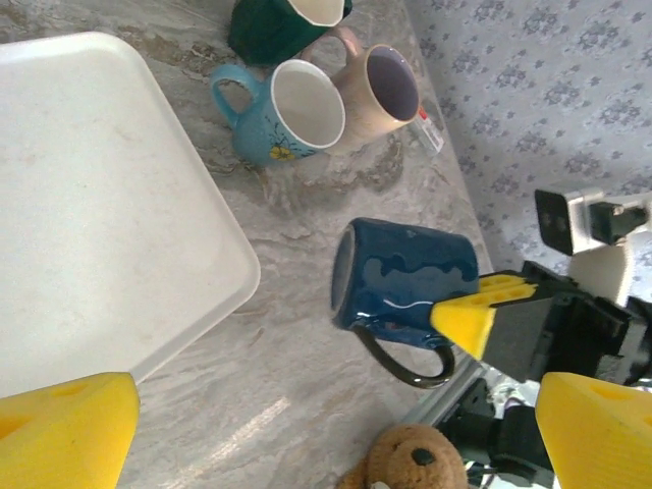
Going by depth from the camera, is pixel (356, 109) the nearer one relative to the mug at (402, 275)? Yes or no?
no
Can you tell how far pixel (285, 104) is from the camera? Spell it out.
forty centimetres
Distance from the mug at (402, 275) to pixel (473, 176)? Spell it out.
fifty-nine centimetres
depth from camera for pixel (218, 218)
Spell it out.
thirty-nine centimetres
How far is pixel (473, 176) from me, looking through this camera? Spell it out.
seventy-seven centimetres
